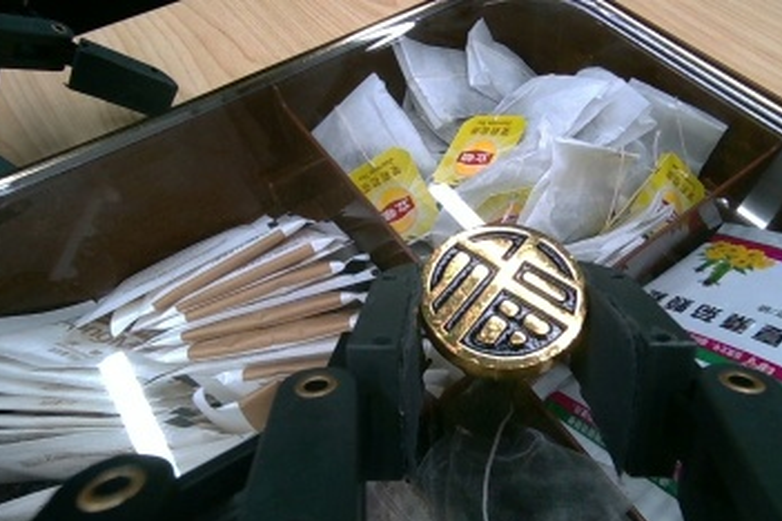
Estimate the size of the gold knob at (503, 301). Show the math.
True size ≈ 2.8 cm
Edge pixels: (422, 301), (584, 301)
Size in pixels = 584 - 422 = 162 px
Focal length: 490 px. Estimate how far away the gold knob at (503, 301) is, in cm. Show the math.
Distance from the camera = focal length * true size / size in pixels = 490 * 2.8 / 162 = 8.5 cm
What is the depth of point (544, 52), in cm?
20.9
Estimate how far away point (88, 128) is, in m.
0.24
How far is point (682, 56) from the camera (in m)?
0.17
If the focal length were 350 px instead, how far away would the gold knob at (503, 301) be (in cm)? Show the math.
Distance from the camera = focal length * true size / size in pixels = 350 * 2.8 / 162 = 6.0 cm
